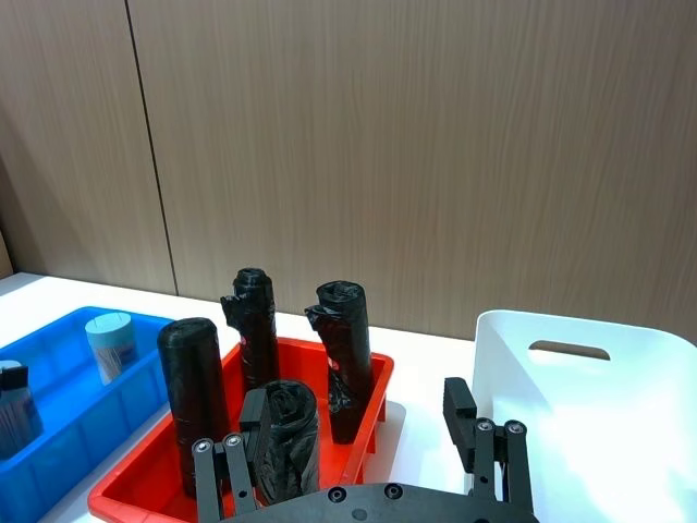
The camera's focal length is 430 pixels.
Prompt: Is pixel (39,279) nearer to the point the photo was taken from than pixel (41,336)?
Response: No

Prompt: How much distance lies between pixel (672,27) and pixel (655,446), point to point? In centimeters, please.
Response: 41.7

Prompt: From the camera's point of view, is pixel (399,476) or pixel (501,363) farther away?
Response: pixel (501,363)

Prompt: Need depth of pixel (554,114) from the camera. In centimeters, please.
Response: 48.8

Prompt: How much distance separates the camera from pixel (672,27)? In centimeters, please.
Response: 42.9

